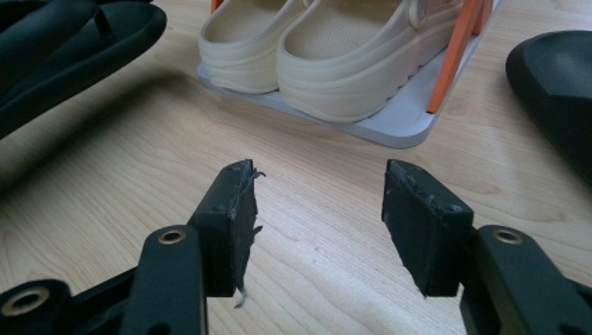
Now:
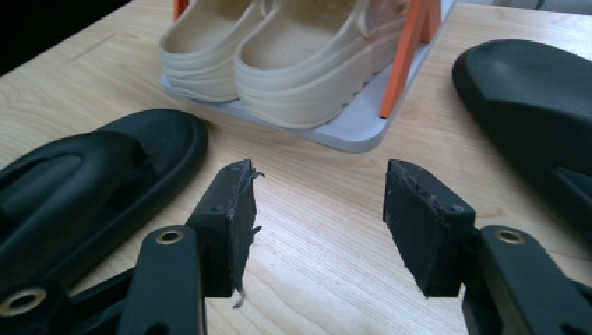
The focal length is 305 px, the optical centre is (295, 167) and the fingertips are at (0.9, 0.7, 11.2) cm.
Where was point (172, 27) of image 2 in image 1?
[212, 16]
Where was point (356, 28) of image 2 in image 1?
[406, 18]
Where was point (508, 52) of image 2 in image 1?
[571, 44]
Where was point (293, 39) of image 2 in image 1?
[336, 30]
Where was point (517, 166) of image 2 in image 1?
[584, 168]
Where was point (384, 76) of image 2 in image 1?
[431, 68]
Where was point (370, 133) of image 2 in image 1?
[416, 128]
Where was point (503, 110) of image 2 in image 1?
[568, 107]
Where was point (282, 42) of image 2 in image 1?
[324, 32]
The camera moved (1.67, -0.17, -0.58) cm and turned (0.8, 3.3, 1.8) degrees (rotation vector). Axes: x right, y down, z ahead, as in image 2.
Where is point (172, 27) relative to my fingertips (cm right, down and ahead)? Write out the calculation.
Match in image 1: (212, 16)
Lens distortion: small
Without the rotation = (212, 16) rotated by (-0.8, -3.3, -1.8) degrees = (189, 22)
Parallax in x = 189 - 172 = 17 px
Pixels from centre = 189 - 295 = -106 px
Depth = (focal length * move right - pixels from centre * move ahead) / parallax = (305 * 1.67 - (-106) * (-0.58)) / 17 = (509.35 - 61.48) / 17 = 447.87 / 17 = 26.3 cm
Right of the camera ≈ -10.7 cm
Down from the camera ≈ -12.3 cm
Offset = (right, down, depth) - fingertips = (-10.7, -12.3, 26.3) - (0.9, 0.7, 11.2) = (-11.6, -13.0, 15.1) cm
Between the fingers? no
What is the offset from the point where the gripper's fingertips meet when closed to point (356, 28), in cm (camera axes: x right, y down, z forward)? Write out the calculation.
Match in image 1: (406, 18)
Lens distortion: small
Without the rotation = (406, 18) rotated by (-0.8, -3.3, -1.8) degrees = (381, 23)
Parallax in x = 381 - 356 = 25 px
Pixels from centre = 381 - 295 = 86 px
Depth = (focal length * move right - pixels from centre * move ahead) / parallax = (305 * 1.67 - 86 * (-0.58)) / 25 = (509.35 - (-49.88)) / 25 = 559.23 / 25 = 22.4 cm
Right of the camera = (x - centre x) * depth / focal length = (356 - 295) * 22.4 / 305 = 4.5 cm
Down from the camera = (y - centre y) * depth / focal length = (28 - 167) * 22.4 / 305 = -10.2 cm
Offset = (right, down, depth) - fingertips = (4.5, -10.2, 22.4) - (0.9, 0.7, 11.2) = (3.6, -10.9, 11.2) cm
Between the fingers? no
